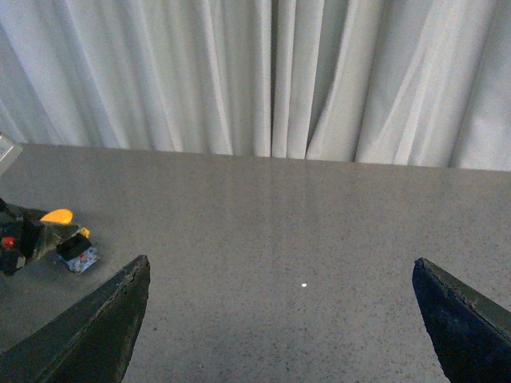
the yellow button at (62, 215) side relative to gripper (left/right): Left.
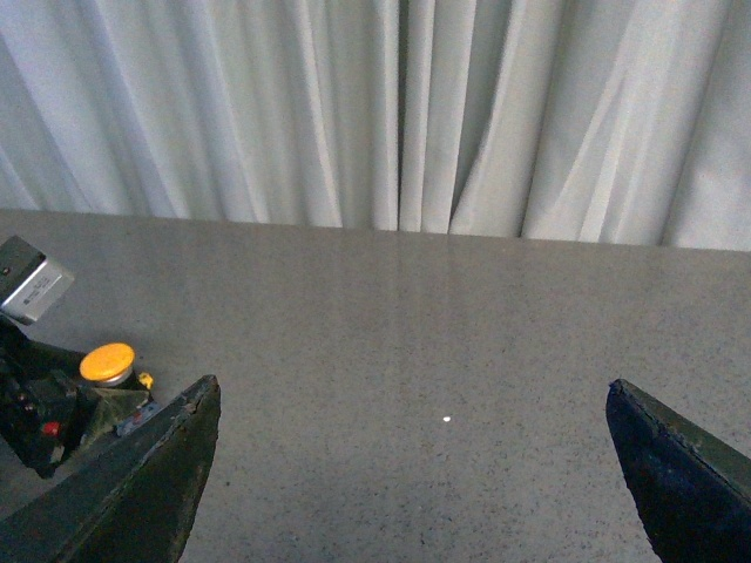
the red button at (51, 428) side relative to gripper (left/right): Left.
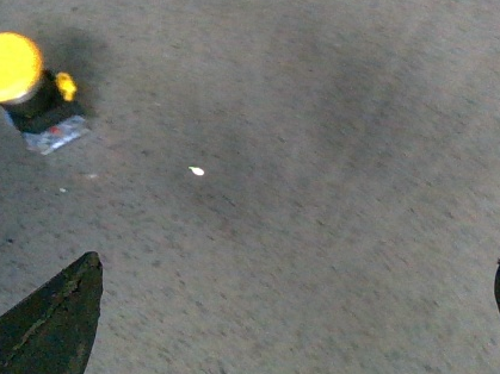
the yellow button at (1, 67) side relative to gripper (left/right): Left.
